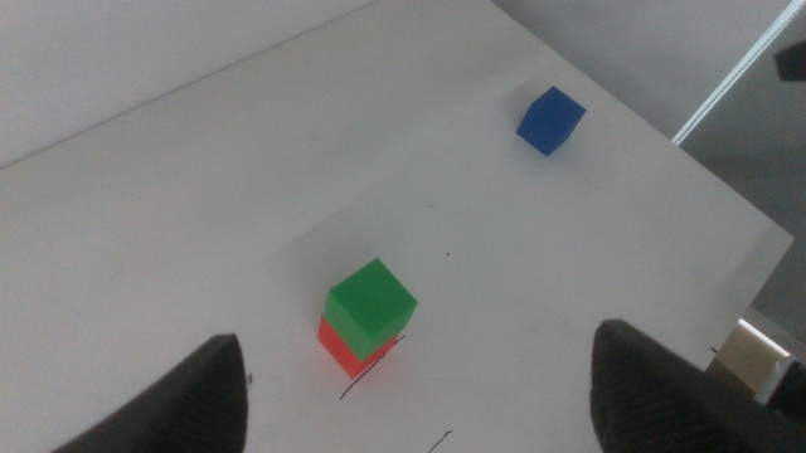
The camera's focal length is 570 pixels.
> After rotating the image 360 degrees, does the blue cube near (x=556, y=112) appear to the left of the green cube near (x=370, y=306)?
(A) no
(B) yes
(A) no
> If I stand where the camera is, which way do I move my hand to go from the blue cube near (x=556, y=112) to the green cube near (x=370, y=306), left or right?
(A) right
(B) left
(B) left
> If the green cube near (x=370, y=306) and the blue cube near (x=556, y=112) were towed in a line straight toward the camera, would the green cube near (x=370, y=306) be in front?
(A) yes
(B) no
(A) yes
> Suppose a cable pulls the blue cube near (x=556, y=112) and the green cube near (x=370, y=306) toward the lens at the same speed. Does the green cube near (x=370, y=306) arrive first?
(A) no
(B) yes
(B) yes
